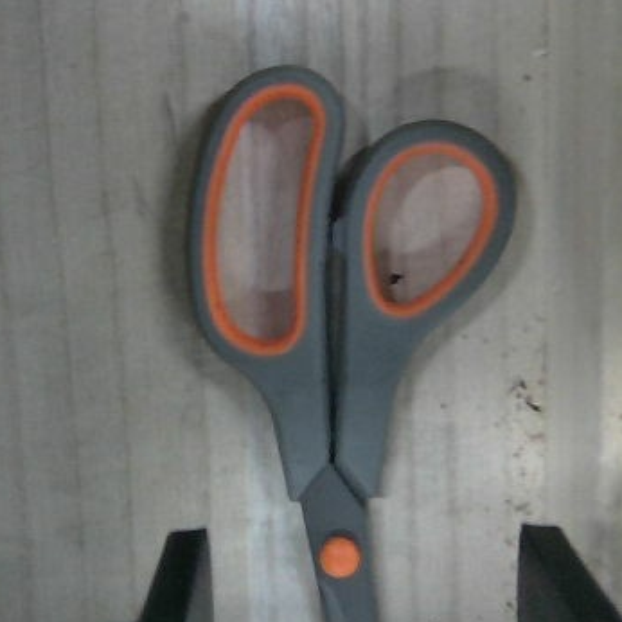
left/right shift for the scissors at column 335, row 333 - 3 mm left
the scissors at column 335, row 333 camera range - 208 mm
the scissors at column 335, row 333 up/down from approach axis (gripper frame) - 36 mm up
